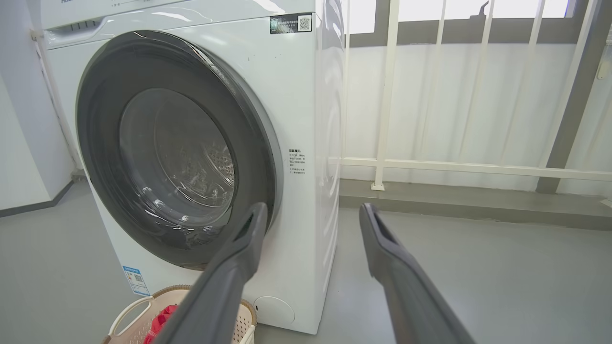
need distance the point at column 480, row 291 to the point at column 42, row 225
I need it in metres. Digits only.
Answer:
1.949
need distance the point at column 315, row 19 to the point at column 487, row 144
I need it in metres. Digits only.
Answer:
1.194
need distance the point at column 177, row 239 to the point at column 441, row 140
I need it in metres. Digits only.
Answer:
1.214
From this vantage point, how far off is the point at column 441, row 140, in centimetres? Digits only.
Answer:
117.9
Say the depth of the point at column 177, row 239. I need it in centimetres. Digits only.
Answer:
52.9
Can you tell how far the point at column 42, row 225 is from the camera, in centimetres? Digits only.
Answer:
115.3
